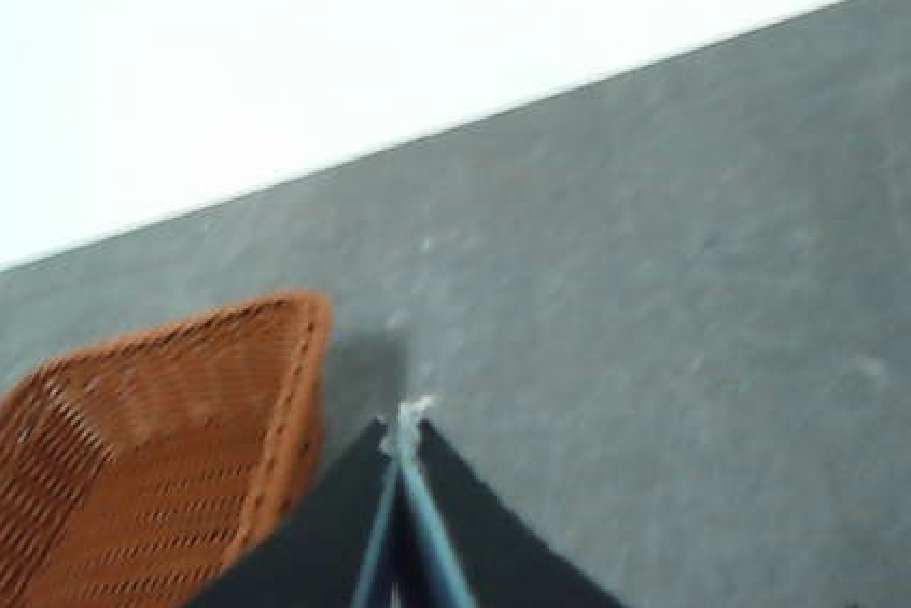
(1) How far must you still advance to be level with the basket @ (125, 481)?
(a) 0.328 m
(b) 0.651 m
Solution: (a)
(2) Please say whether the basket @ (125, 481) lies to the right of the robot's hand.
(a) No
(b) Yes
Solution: (a)
